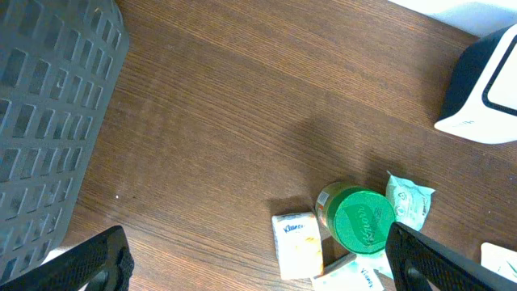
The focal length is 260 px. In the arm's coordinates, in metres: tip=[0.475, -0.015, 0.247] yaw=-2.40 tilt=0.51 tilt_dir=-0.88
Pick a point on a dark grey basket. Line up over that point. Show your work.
Dark grey basket: pixel (65, 40)
Going straight down, the gripper lands at: (253, 182)
Error right in the image ≈ -0.166 m
Error up in the image ≈ 0.133 m
Image right, in the arm's axes = (cos(yaw), sin(yaw)) = (cos(-2.40), sin(-2.40)) = (-0.737, -0.675)
Image up, in the arm's axes = (-sin(yaw), cos(yaw)) = (0.675, -0.737)
Move = error right * image right + error up * image up = -0.166 * (-0.737, -0.675) + 0.133 * (0.675, -0.737) = (0.212, 0.014) m
Goal = tip + move = (0.475, -0.015) + (0.212, 0.014) = (0.687, -0.001) m
Length of the move = sqrt(0.212^2 + 0.014^2) = 0.212 m
Lined up already (within 0.02 m)? 0.212 >= 0.02, so no
